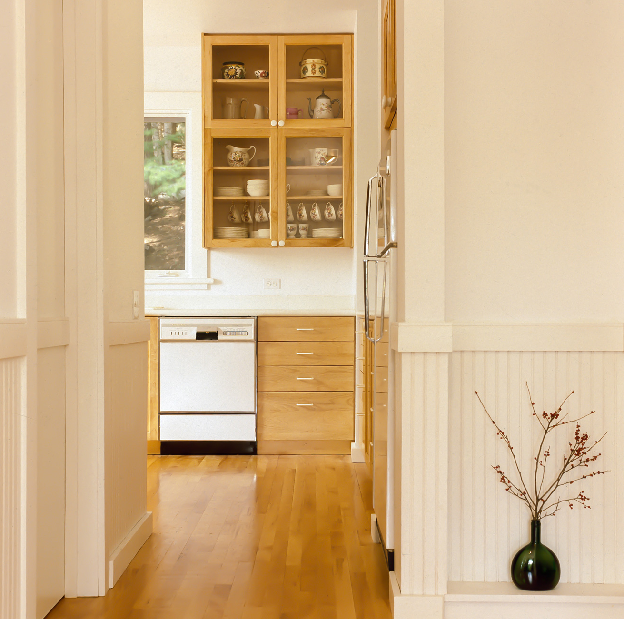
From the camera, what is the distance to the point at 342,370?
161 inches

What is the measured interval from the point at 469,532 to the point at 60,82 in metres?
1.85

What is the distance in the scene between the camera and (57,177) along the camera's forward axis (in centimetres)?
199

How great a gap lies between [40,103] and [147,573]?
1537 millimetres

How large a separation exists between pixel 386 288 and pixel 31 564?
147 cm

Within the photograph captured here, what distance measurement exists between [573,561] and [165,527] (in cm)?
158

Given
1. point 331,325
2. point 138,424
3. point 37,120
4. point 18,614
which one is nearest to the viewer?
point 18,614

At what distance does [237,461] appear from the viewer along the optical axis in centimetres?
390

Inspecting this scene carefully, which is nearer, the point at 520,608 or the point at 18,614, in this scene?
the point at 18,614

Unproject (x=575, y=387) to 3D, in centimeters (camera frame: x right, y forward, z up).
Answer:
(79, 194, -23)

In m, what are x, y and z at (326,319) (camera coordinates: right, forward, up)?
(0.09, 4.09, -0.06)

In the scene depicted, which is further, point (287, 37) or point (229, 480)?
point (287, 37)

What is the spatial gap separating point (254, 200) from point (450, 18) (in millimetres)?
2686

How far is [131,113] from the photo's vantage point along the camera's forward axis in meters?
2.44

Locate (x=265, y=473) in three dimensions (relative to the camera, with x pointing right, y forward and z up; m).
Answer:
(-0.26, 3.60, -0.91)

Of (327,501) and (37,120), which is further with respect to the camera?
(327,501)

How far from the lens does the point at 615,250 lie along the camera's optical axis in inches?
76.1

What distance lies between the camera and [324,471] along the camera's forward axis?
3.67 metres

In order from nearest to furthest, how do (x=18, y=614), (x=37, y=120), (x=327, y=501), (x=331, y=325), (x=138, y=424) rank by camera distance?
(x=18, y=614) < (x=37, y=120) < (x=138, y=424) < (x=327, y=501) < (x=331, y=325)

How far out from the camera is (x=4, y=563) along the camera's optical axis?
135 cm

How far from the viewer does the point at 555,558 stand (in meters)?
1.87

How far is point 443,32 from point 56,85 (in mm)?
1163

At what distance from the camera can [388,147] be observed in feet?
7.82
